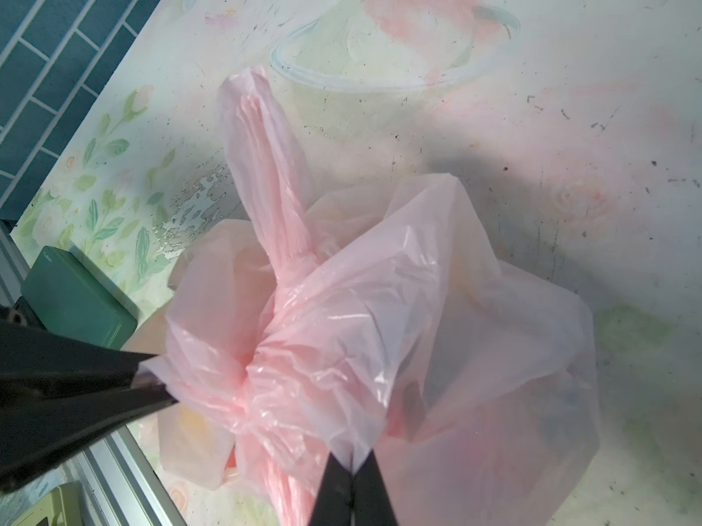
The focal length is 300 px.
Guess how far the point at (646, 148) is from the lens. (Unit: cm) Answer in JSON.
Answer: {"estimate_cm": 22.0}
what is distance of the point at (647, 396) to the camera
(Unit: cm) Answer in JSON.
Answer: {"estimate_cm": 18.4}
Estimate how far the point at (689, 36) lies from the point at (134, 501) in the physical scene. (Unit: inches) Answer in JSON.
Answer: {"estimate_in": 23.8}
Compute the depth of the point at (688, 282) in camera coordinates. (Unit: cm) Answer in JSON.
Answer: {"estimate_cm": 19.3}
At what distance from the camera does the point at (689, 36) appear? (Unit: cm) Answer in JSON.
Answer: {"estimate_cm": 23.1}
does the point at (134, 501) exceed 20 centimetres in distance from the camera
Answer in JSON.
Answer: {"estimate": true}
